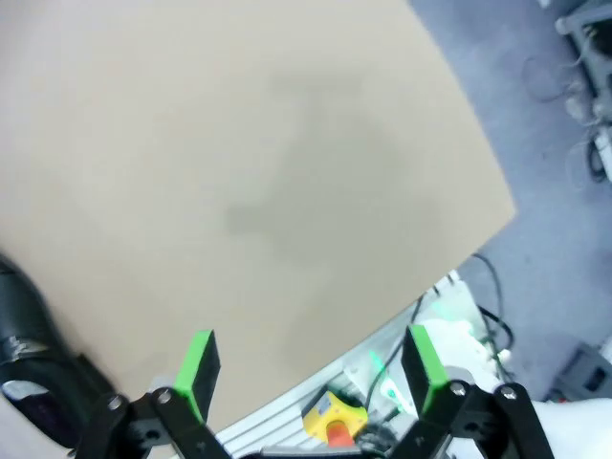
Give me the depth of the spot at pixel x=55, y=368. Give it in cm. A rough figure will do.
Approximately 26 centimeters.
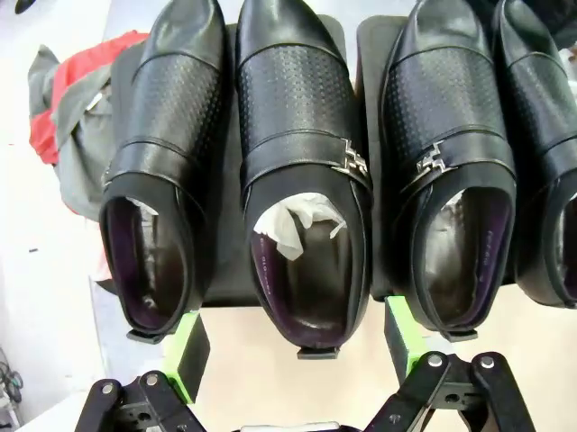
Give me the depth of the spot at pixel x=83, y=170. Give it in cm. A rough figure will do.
Approximately 51 centimeters.
